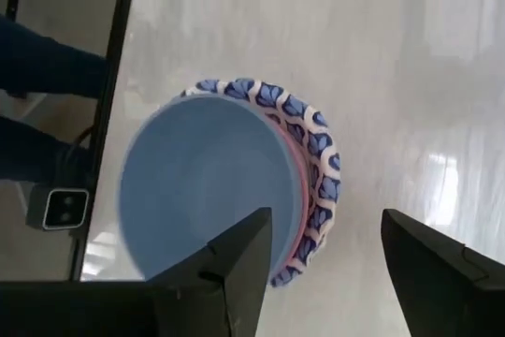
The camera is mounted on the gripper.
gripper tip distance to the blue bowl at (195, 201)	186 mm
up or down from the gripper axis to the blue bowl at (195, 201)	down
